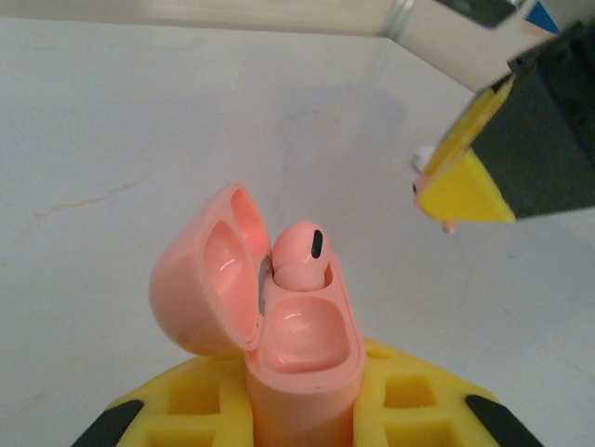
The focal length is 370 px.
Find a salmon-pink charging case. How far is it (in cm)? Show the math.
Pixel: (302, 348)
Edge pixels: (190, 221), (350, 416)
Apparent size = sqrt((350 - 190)^2 + (416 - 221)^2) = 252 px
Real size ≈ 4.6 cm
Distance from the camera = focal length * real size / apparent size = 370 * 4.6 / 252 = 6.8 cm
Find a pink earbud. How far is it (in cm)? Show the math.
Pixel: (300, 255)
Edge pixels: (271, 256), (329, 256)
Apparent size = 329 - 271 = 58 px
Real size ≈ 1.4 cm
Distance from the camera = focal length * real size / apparent size = 370 * 1.4 / 58 = 8.9 cm
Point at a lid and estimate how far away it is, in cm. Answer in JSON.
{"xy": [203, 291], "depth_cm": 5.7}
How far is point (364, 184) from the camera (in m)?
0.351
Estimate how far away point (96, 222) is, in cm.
23.0
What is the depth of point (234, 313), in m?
0.067
